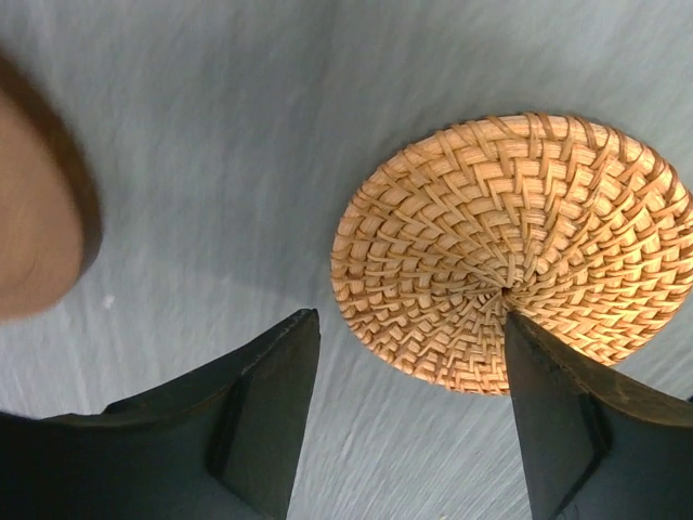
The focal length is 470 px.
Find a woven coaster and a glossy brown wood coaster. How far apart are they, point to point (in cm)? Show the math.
Woven coaster: at (527, 216), depth ≈ 12.3 cm
Glossy brown wood coaster: at (30, 226), depth ≈ 12.6 cm
Gap across the image ≈ 13.4 cm
Depth gap = 12.6 - 12.3 = 0.3 cm
Straight-line distance = sqrt(gap across the image^2 + depth gap^2) = sqrt(13.4^2 + 0.3^2) = 13.4 cm
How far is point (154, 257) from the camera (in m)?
0.144
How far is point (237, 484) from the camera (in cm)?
8.2
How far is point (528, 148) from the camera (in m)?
0.113
